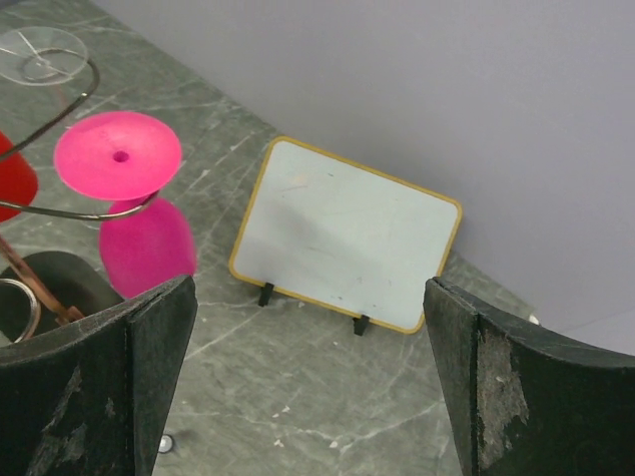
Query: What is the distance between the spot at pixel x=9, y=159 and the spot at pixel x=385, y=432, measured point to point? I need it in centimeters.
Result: Around 54 cm.
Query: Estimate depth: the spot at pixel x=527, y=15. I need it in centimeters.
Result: Around 39 cm.
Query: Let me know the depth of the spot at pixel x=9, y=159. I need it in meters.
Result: Around 0.36 m.
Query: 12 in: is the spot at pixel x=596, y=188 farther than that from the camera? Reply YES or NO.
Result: YES.
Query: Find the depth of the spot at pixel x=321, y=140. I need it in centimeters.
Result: Around 70 cm.
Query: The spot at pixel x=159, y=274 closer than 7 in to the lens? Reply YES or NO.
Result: NO.
